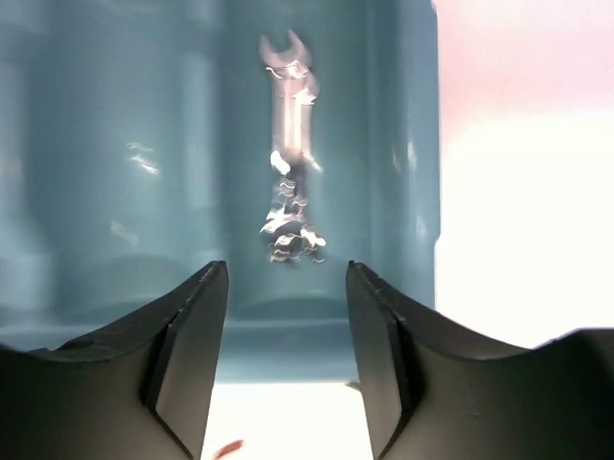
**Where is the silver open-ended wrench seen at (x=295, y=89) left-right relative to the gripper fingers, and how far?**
Right by 0.7 cm.

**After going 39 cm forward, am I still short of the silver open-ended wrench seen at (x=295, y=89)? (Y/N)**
N.

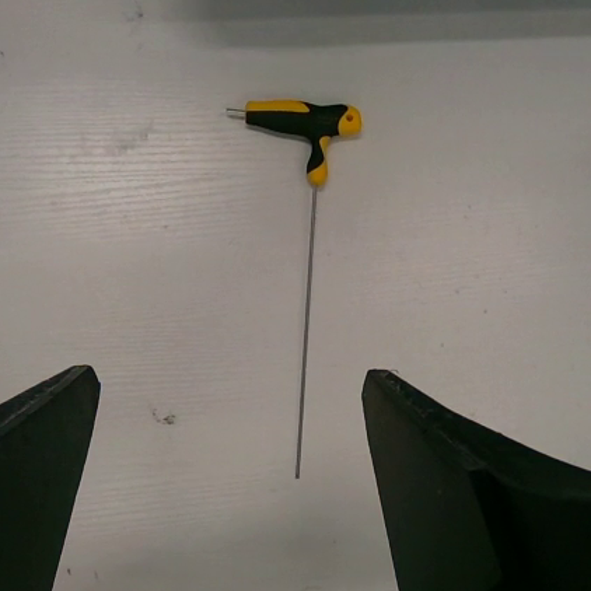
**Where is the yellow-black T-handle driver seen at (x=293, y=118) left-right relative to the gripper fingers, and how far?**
Right by 3.3 cm.

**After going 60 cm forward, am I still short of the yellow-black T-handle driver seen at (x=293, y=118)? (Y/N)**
N.

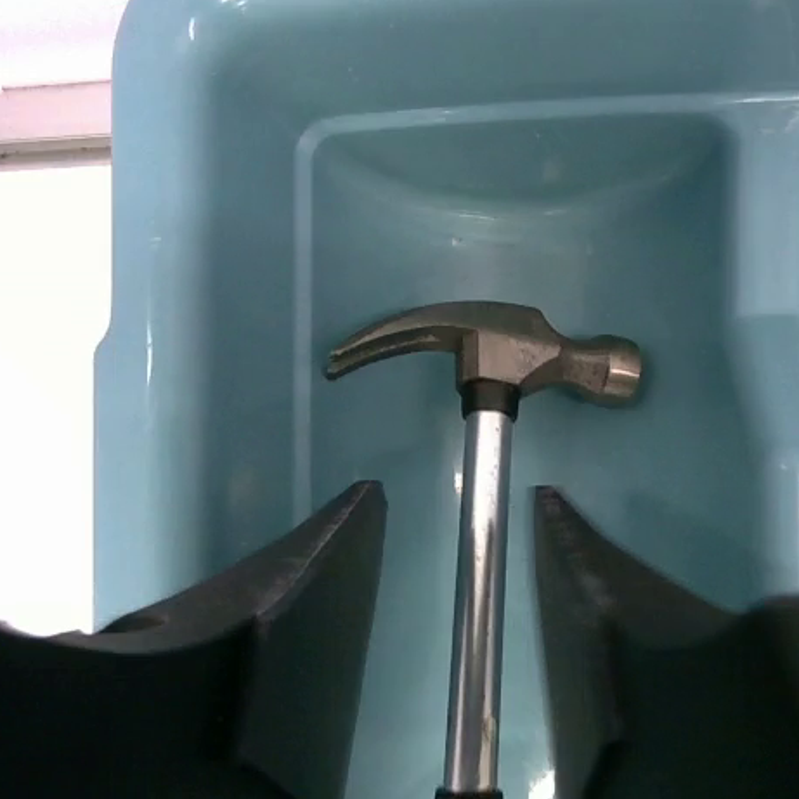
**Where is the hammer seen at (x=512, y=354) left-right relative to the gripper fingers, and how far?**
Right by 1.3 cm.

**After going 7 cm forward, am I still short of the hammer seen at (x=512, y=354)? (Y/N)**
N.

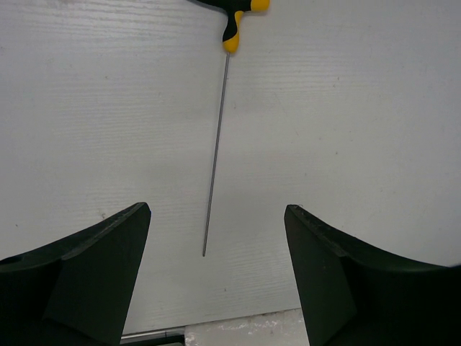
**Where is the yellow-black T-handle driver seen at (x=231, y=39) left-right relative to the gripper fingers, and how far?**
Right by 0.8 cm.

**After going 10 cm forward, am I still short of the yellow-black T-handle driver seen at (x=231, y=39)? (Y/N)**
Y.

